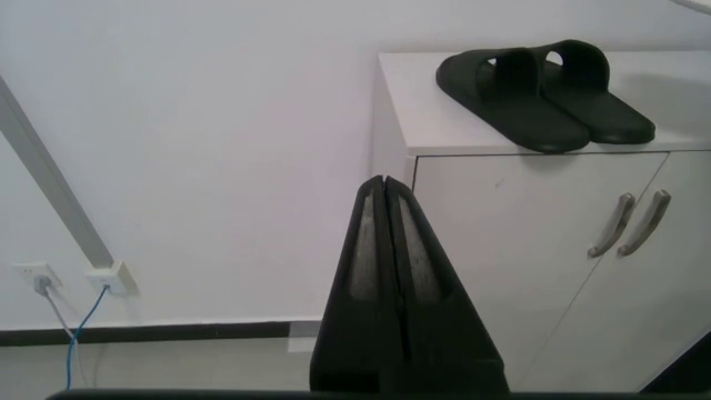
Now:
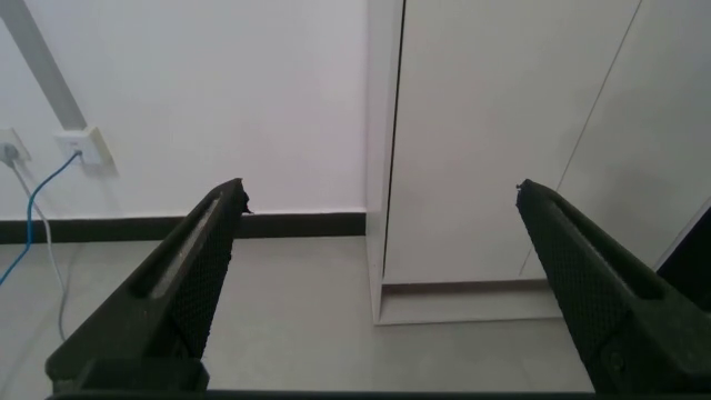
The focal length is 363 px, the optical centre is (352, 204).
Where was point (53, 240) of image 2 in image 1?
[80, 342]
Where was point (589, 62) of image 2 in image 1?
[554, 305]
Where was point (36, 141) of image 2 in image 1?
[67, 274]
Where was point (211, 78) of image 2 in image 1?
[228, 230]
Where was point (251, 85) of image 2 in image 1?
[264, 234]
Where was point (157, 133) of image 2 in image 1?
[177, 267]
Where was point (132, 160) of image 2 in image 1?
[154, 285]
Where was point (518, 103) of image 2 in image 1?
[495, 327]
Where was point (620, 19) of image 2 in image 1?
[578, 283]
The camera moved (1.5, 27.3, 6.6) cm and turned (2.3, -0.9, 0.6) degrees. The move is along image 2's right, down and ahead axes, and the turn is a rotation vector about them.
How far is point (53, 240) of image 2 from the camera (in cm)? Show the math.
In image 1: (80, 342)
Lens distortion: small
Corrected for the turn = (80, 342) rotated by (-2.3, 0.9, -0.6) degrees = (86, 360)
Shift in y = 360 - 240 = 120 px
Pixels from centre = 360 - 204 = 156 px
Depth = (focal length × move down - pixels from centre × move ahead) / shift = (363 × 27.3 - 156 × 6.6) / 120 = (9909.9 - 1029.6) / 120 = 8880.3 / 120 = 74.0 cm
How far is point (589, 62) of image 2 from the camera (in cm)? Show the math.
In image 1: (554, 305)
Lens distortion: small
Corrected for the turn = (554, 305) rotated by (-2.3, 0.9, -0.6) degrees = (565, 320)
Shift in y = 320 - 62 = 258 px
Pixels from centre = 320 - 204 = 116 px
Depth = (focal length × move down - pixels from centre × move ahead) / shift = (363 × 27.3 - 116 × 6.6) / 258 = (9909.9 - 765.6) / 258 = 9144.3 / 258 = 35.4 cm
